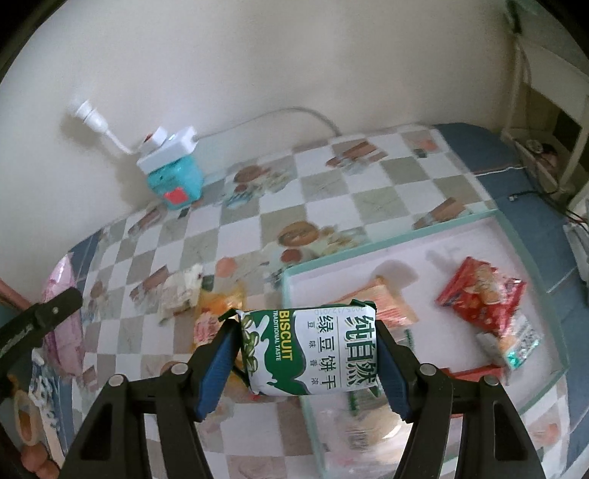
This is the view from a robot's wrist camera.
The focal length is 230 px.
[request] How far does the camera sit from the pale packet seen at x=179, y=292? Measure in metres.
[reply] 0.271 m
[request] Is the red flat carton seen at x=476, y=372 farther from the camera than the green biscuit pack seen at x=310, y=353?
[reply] Yes
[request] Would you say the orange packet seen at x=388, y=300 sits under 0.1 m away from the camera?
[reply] No
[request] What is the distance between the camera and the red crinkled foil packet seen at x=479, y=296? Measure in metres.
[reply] 0.172 m
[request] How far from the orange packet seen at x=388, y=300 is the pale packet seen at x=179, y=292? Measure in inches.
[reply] 9.7 in
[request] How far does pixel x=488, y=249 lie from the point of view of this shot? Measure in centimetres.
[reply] 22.3 cm
